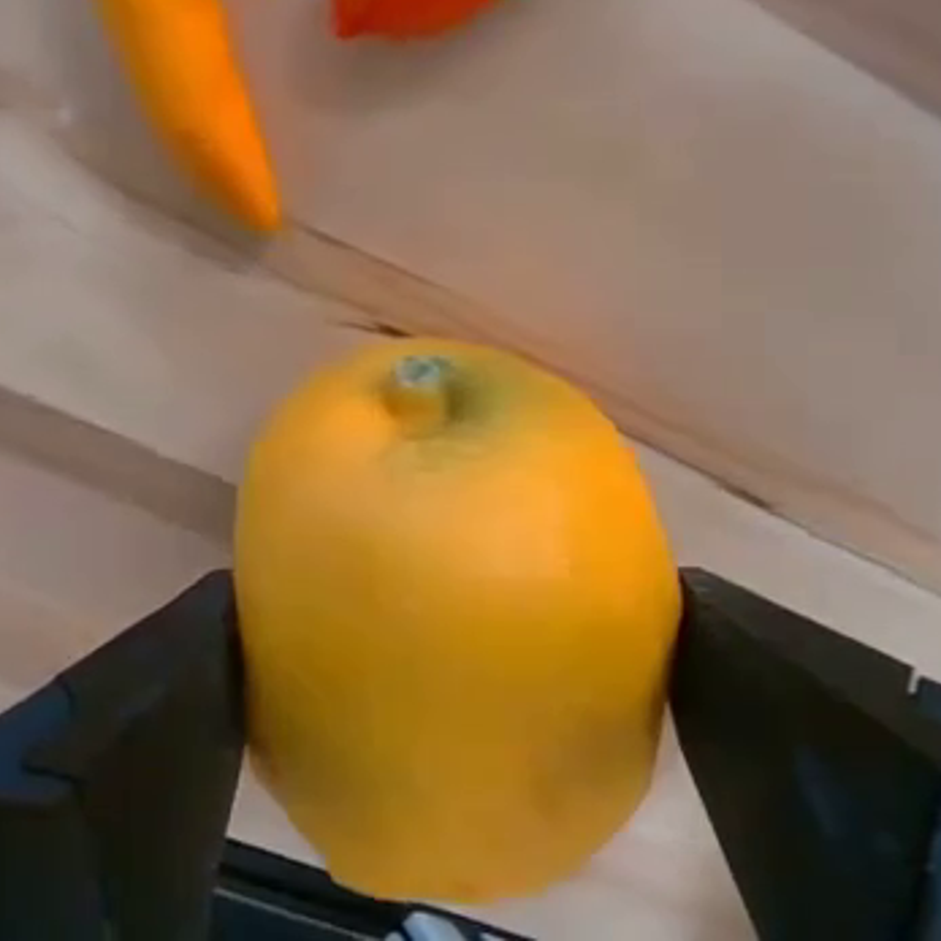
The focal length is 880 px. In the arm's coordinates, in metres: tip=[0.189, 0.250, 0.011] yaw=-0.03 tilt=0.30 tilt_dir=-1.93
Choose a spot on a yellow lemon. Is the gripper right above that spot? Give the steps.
Yellow lemon: pixel (456, 616)
Spot straight below the gripper: (476, 601)
Offset right in the image ≈ -0.003 m
Offset up in the image ≈ 0.019 m
Image right, in the arm's axes = (cos(yaw), sin(yaw)) = (cos(-0.03), sin(-0.03)) = (1.000, -0.030)
Image up, in the arm's axes = (-sin(yaw), cos(yaw)) = (0.030, 1.000)
Move = offset right * image right + offset up * image up = -0.003 * (1.000, -0.030) + 0.019 * (0.030, 1.000) = (-0.002, 0.019) m
Target = tip + move = (0.189, 0.250) + (-0.002, 0.019) = (0.187, 0.269) m
Distance to move = sqrt((-0.002)^2 + 0.019^2) = 0.019 m
Lined up (within 0.02 m)? 0.019 < 0.02, so yes
